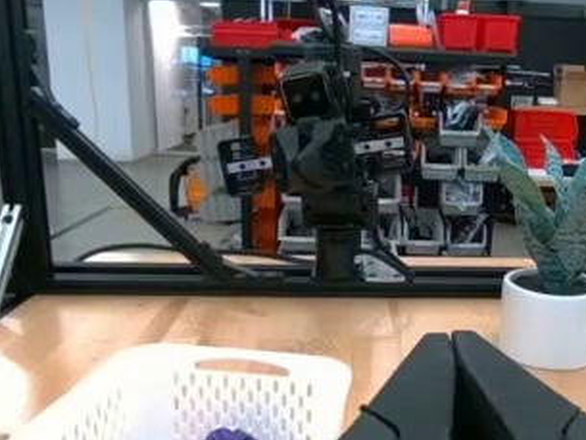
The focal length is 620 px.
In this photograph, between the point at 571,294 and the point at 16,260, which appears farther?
the point at 16,260

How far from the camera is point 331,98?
61.1cm

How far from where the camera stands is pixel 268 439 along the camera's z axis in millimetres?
389

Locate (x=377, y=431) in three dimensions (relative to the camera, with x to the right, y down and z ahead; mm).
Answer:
(9, 23, 66)

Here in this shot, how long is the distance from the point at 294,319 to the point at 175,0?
4.890m

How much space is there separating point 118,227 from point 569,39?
10.021ft

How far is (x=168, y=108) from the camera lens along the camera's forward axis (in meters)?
5.388

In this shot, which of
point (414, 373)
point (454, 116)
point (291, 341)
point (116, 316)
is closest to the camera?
point (414, 373)

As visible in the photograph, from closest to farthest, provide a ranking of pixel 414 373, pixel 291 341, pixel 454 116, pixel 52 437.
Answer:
1. pixel 414 373
2. pixel 52 437
3. pixel 291 341
4. pixel 454 116

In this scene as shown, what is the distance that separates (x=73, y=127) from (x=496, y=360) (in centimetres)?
71.6

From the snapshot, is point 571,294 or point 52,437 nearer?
point 52,437

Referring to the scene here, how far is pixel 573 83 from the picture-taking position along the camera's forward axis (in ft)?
11.444

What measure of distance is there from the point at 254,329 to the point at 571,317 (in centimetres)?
31.9

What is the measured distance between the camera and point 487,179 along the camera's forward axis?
219.6cm

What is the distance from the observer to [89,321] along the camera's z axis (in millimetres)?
687

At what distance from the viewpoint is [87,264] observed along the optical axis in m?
0.828

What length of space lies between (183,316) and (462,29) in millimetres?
1873

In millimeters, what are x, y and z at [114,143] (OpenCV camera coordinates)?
(-1365, -592, 5149)

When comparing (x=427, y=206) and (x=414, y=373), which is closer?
(x=414, y=373)

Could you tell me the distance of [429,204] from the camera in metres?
2.399

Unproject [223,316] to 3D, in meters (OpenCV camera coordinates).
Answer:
(-0.073, 0.107, 0.699)

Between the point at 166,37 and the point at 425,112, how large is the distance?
355.3cm

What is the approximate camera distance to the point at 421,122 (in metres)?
2.250
